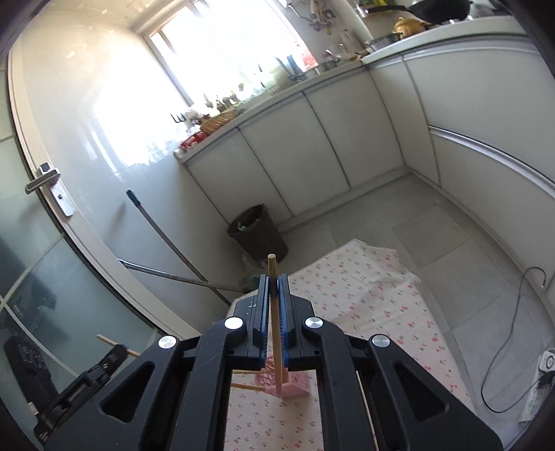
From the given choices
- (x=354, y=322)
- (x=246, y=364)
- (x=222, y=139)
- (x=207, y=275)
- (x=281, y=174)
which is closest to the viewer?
(x=246, y=364)

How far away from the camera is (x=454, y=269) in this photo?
568mm

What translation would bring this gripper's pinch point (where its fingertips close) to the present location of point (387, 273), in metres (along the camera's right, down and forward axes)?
(0.283, 0.075, 0.344)

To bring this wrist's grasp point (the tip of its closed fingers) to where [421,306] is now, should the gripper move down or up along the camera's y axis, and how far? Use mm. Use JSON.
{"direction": "down", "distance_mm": 131}

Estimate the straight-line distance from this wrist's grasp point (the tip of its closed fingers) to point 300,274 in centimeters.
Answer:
52.8

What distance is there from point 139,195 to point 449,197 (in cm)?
143.2

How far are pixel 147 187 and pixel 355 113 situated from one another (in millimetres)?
1108

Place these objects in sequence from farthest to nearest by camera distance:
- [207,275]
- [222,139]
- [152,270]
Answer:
1. [222,139]
2. [207,275]
3. [152,270]

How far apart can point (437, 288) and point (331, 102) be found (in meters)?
0.994

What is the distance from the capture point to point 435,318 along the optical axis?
1.642ft

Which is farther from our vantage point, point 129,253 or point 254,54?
point 254,54

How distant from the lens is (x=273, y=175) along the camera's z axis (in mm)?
1196

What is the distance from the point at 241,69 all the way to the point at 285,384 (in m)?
1.850

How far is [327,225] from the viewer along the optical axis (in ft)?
4.078

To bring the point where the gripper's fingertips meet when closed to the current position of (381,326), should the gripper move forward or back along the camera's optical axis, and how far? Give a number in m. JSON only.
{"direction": "forward", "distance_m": 0.255}

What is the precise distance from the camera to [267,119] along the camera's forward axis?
1.026m

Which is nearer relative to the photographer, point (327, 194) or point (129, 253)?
point (129, 253)

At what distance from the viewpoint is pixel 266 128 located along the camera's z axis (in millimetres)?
1051

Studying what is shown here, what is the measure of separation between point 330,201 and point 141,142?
3.726 ft

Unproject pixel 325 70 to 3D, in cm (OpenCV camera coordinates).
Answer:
(30.1, -92.8, 96.8)

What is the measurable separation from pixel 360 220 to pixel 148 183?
1093 mm

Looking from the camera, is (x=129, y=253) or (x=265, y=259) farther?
(x=265, y=259)

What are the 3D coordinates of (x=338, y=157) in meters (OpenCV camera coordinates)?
(0.364, -0.406, 1.122)

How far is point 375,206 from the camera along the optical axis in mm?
1124

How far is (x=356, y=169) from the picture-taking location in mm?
1158

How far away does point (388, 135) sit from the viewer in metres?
1.023

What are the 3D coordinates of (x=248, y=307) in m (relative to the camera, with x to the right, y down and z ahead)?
(-0.011, 0.035, 0.091)
